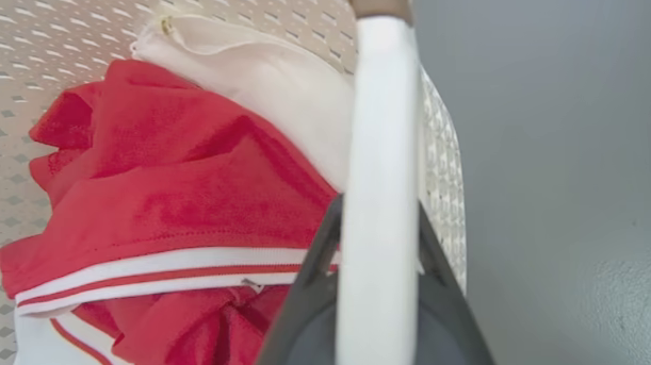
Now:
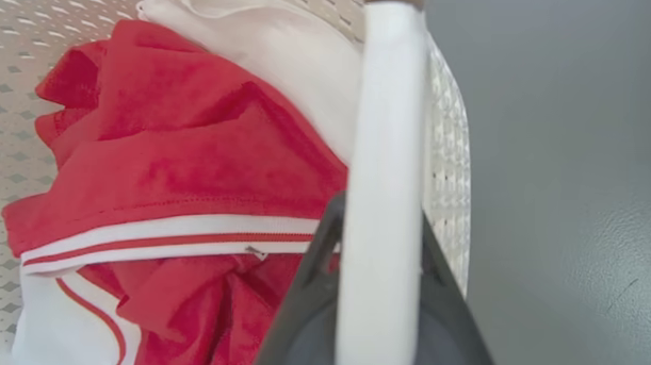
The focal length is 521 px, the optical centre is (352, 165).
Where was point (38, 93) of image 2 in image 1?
[32, 136]
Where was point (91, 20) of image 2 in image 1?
[84, 63]
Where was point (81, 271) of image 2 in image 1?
[76, 311]
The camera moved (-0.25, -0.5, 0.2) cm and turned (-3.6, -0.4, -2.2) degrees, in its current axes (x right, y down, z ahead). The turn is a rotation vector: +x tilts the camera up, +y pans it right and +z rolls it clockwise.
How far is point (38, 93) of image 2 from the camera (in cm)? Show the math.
Match in image 1: (32, 136)
Lens distortion: small
Without the rotation = (32, 136) rotated by (3.6, 0.4, 2.2) degrees = (37, 91)
Disparity in y = 91 − 93 = -2 px, too small to triangulate
Depth by eye ≈ 23.8 cm
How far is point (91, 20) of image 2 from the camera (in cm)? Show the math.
Match in image 1: (84, 63)
Lens distortion: small
Without the rotation = (84, 63) rotated by (3.6, 0.4, 2.2) degrees = (89, 19)
Disparity in x = 89 − 91 = -2 px, too small to triangulate
Depth by eye ≈ 22.0 cm
